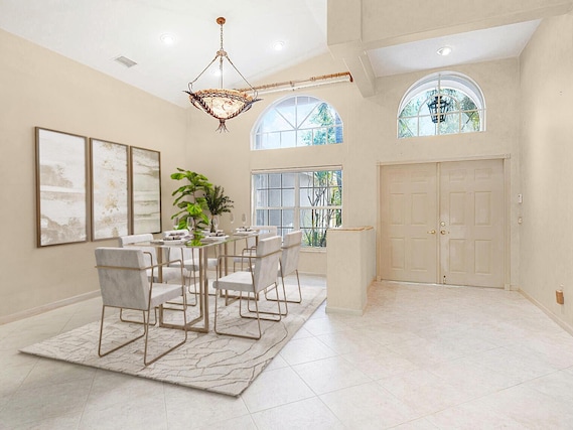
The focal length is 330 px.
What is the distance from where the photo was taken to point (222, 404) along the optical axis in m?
2.08

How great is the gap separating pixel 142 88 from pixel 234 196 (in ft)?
7.54

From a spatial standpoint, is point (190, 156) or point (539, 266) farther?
point (190, 156)

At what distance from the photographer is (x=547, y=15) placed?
2.86 meters

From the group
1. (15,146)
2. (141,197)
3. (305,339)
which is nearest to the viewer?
(305,339)

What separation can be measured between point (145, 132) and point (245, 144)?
167cm

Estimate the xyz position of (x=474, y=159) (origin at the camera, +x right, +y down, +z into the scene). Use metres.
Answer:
(2.74, -0.81, 4.76)

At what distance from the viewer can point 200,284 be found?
339cm

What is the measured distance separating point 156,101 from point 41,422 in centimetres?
497

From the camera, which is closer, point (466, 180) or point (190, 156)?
point (466, 180)

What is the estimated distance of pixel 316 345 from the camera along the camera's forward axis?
2.92 metres

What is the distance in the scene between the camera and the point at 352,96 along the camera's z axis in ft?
17.8

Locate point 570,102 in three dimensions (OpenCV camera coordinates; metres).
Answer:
(2.64, -1.05, 3.01)

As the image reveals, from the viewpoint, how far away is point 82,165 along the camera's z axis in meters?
4.49

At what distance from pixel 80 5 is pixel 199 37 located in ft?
4.70

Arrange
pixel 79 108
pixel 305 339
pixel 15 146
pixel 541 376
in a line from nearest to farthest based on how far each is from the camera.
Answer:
pixel 541 376
pixel 305 339
pixel 15 146
pixel 79 108

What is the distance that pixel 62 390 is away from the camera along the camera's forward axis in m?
2.30

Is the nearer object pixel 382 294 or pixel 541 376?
pixel 541 376

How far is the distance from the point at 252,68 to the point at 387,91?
2282 millimetres

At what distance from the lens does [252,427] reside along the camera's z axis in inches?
72.9

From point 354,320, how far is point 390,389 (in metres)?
1.33

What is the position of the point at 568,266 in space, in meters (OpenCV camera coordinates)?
(2.65, 0.48, 3.04)

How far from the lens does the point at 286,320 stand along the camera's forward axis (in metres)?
3.55
